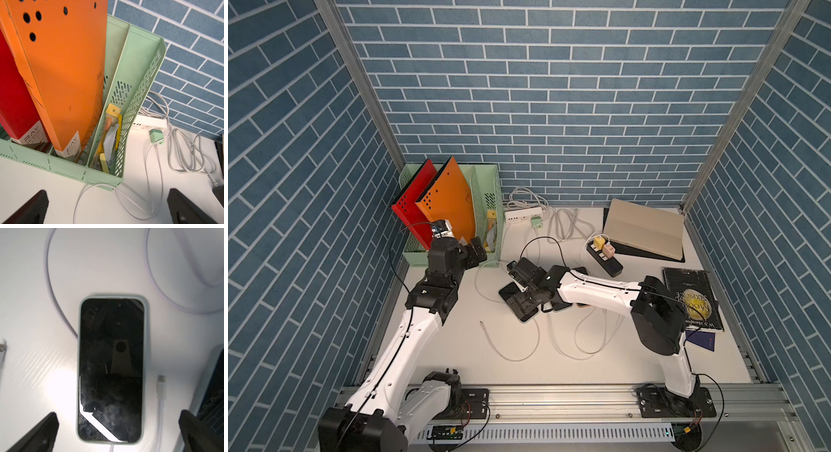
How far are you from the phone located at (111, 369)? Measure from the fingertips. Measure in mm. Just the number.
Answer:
52
